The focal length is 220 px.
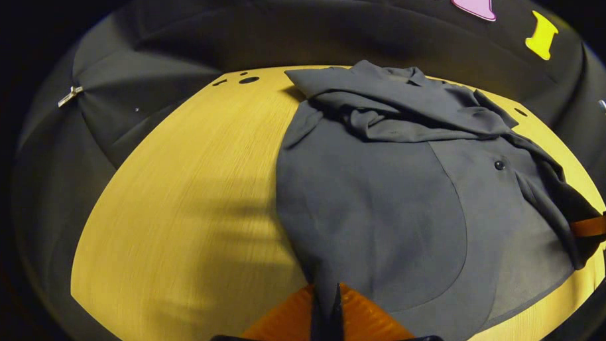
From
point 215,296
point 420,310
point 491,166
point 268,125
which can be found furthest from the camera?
point 268,125

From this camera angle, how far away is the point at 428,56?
448 millimetres

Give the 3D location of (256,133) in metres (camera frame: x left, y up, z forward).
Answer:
(0.066, 0.059, 0.291)

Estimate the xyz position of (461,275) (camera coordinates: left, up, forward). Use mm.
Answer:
(-123, -91, 113)

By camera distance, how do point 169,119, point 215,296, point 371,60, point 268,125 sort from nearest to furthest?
1. point 215,296
2. point 268,125
3. point 169,119
4. point 371,60

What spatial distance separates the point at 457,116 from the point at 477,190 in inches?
5.93

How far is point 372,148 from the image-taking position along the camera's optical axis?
9.39 inches

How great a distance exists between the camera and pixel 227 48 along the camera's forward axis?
0.504 meters

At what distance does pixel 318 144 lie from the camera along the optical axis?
254mm

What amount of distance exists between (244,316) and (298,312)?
0.056 m

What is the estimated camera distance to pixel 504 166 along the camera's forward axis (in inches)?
7.60

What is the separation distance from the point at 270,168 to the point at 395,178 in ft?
0.435

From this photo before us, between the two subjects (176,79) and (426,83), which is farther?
(176,79)

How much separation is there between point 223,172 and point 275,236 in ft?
0.375

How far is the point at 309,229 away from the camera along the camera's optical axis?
16.4cm

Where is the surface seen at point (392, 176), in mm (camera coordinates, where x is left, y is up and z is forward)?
(-90, -5, 202)

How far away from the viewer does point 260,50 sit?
521 millimetres

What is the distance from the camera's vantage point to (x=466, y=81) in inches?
18.76

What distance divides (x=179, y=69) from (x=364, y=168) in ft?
2.180

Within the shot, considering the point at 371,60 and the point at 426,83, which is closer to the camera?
the point at 426,83

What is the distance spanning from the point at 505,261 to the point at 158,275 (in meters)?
0.321

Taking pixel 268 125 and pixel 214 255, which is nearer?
pixel 214 255

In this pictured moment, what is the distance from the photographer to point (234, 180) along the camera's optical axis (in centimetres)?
22.1
